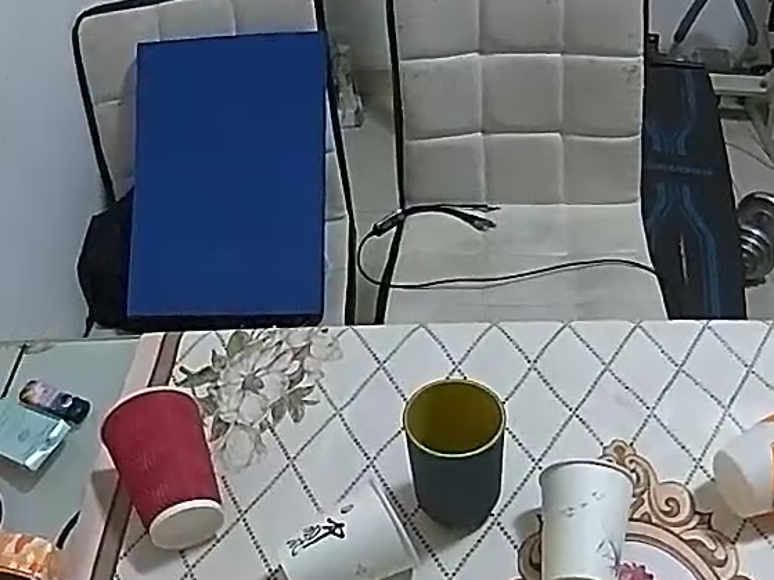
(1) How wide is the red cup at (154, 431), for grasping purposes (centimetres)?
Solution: Maybe 7.4 cm.
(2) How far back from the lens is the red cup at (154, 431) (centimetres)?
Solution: I'd say 63.3 cm.
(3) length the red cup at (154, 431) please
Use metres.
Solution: It's 0.127 m long.
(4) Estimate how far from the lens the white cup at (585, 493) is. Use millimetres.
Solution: Roughly 579 mm from the viewpoint.
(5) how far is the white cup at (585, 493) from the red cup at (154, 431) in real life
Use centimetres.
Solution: roughly 32.4 cm
